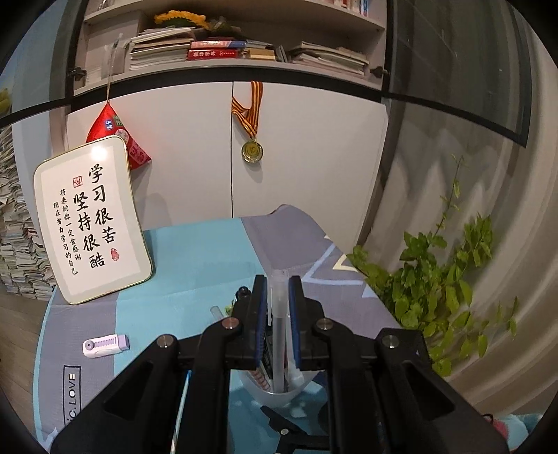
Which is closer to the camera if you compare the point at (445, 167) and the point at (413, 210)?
The point at (445, 167).

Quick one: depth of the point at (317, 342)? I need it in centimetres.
7.2 cm.

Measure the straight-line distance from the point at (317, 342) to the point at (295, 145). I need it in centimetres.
59.7 cm.

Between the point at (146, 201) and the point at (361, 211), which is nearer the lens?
The point at (146, 201).

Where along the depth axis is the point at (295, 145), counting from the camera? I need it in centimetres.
59.5 cm.

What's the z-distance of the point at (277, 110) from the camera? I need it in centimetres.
52.1 cm.

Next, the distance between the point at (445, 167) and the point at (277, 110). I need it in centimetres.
55.5 cm.

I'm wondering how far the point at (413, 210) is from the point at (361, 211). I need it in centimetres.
21.8 cm.

